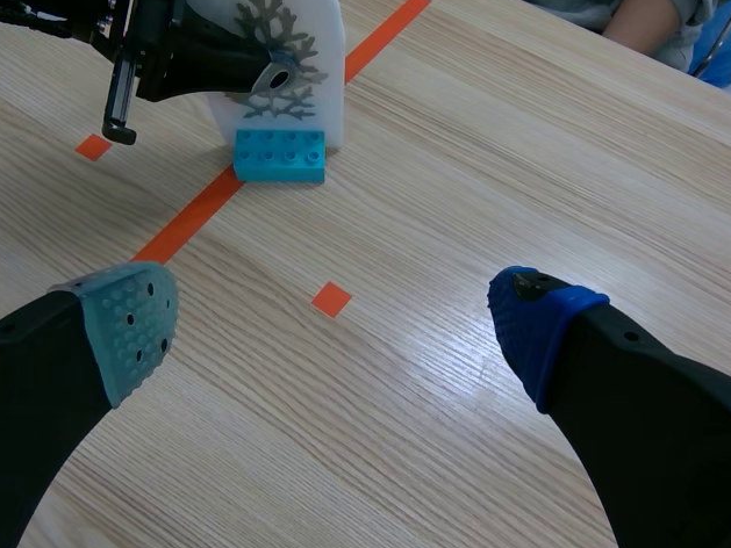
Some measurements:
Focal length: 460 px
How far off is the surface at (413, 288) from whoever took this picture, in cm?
31.7cm

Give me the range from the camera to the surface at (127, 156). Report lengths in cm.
34.4cm

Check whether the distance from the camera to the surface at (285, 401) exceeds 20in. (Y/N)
N

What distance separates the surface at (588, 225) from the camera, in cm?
35.3cm

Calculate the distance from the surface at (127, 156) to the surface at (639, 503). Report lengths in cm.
37.4cm

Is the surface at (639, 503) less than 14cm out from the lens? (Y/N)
Y

